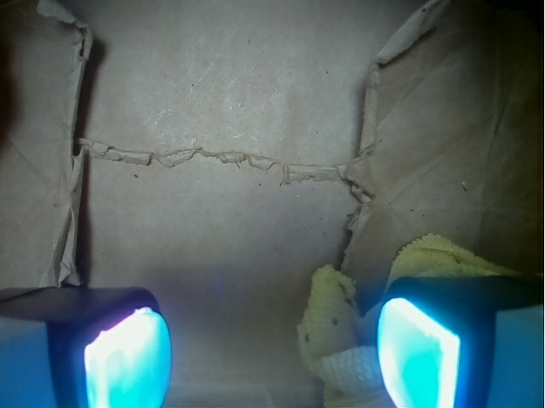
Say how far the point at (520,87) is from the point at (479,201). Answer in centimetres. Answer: around 4.3 cm
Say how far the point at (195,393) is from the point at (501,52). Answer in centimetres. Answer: around 17.5 cm
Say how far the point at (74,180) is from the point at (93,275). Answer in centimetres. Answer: around 3.8 cm
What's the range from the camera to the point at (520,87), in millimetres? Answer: around 86 mm
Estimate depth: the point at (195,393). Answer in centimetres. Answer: around 11.6 cm
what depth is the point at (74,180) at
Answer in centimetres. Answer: around 10.1 cm
